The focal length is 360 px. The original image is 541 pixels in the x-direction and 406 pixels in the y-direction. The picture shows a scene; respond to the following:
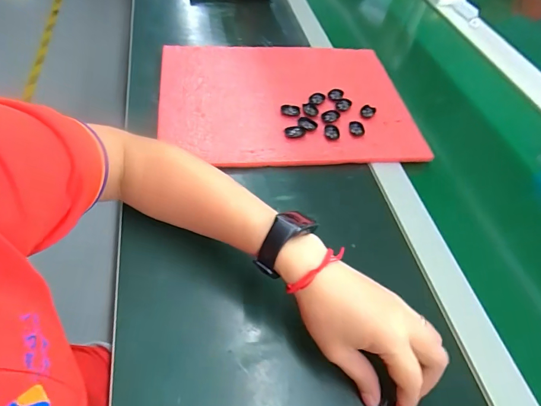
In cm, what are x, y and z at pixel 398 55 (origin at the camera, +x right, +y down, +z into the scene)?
(35.1, -40.3, 99.8)

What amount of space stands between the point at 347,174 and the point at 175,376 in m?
0.28

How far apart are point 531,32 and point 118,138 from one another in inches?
39.41

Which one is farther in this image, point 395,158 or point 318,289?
point 395,158

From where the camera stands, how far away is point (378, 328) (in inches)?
9.98

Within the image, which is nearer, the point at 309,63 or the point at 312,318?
the point at 312,318

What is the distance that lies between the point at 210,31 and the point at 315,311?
2.429ft

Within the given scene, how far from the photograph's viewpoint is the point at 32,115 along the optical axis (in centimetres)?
25.6

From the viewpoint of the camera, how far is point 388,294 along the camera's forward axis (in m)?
0.28

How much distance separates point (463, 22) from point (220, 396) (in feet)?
2.92

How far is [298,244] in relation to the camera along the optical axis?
290 millimetres

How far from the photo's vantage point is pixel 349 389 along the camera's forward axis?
302 mm

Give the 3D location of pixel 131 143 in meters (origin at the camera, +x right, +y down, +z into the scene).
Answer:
(-0.126, -0.054, 0.326)

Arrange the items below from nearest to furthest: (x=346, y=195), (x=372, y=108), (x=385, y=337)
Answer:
(x=385, y=337) → (x=346, y=195) → (x=372, y=108)

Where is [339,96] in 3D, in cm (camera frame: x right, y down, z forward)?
(9.9, -15.4, 52.6)

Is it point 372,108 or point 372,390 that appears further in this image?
point 372,108

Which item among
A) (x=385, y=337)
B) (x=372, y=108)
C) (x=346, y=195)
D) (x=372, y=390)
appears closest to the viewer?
(x=385, y=337)

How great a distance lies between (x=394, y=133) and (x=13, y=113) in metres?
0.43

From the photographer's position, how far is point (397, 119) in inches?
20.28

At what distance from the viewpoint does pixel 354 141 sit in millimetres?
478

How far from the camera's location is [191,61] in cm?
54.7

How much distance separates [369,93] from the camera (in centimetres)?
51.8

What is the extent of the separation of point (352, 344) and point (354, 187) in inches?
8.39
